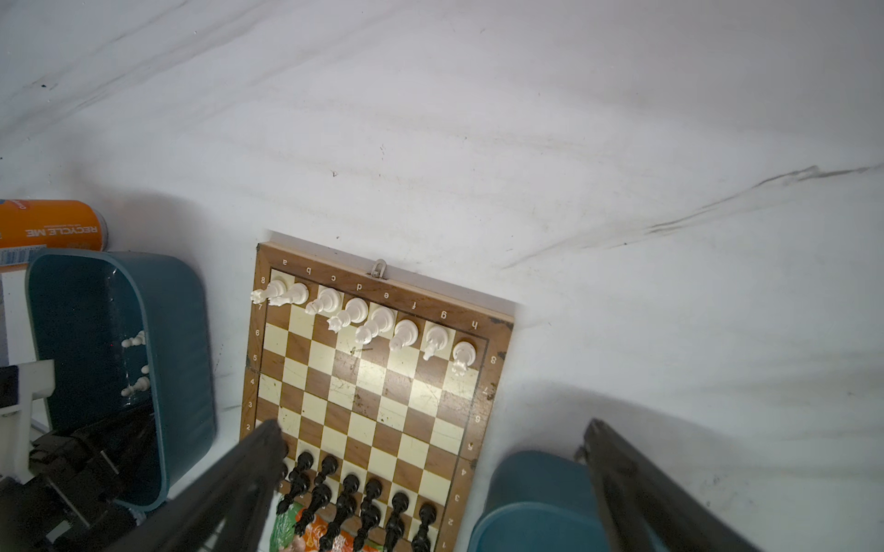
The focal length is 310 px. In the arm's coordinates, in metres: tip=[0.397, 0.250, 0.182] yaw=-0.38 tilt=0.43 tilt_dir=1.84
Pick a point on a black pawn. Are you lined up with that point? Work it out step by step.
Black pawn: at (428, 510)
Going straight down, the gripper lands at: (482, 299)
Offset right in the image ≈ -0.042 m
Offset up in the image ≈ -0.178 m
Image right, in the arm's axes = (cos(yaw), sin(yaw)) = (cos(-0.38), sin(-0.38)) = (0.929, -0.371)
Image up, in the arm's axes = (-sin(yaw), cos(yaw)) = (0.371, 0.929)
Move = offset right × image right + offset up × image up = -0.042 × (0.929, -0.371) + (-0.178) × (0.371, 0.929) = (-0.105, -0.150) m
New position = tip + move = (0.397, 0.250) + (-0.105, -0.150) = (0.292, 0.100) m
Length of the move = √((-0.105)² + (-0.150)²) = 0.183 m
Lined up (within 0.02 m)? 0.183 ≥ 0.02, so no
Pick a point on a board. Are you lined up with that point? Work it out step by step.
Board: at (379, 407)
Going straight down, the gripper lands at: (482, 299)
Offset right in the image ≈ -0.089 m
Offset up in the image ≈ -0.096 m
Image right, in the arm's axes = (cos(yaw), sin(yaw)) = (cos(-0.38), sin(-0.38)) = (0.929, -0.371)
Image up, in the arm's axes = (-sin(yaw), cos(yaw)) = (0.371, 0.929)
Move = offset right × image right + offset up × image up = -0.089 × (0.929, -0.371) + (-0.096) × (0.371, 0.929) = (-0.118, -0.056) m
New position = tip + move = (0.397, 0.250) + (-0.118, -0.056) = (0.279, 0.194) m
Length of the move = √((-0.118)² + (-0.056)²) = 0.131 m
Lined up (within 0.02 m)? 0.131 ≥ 0.02, so no
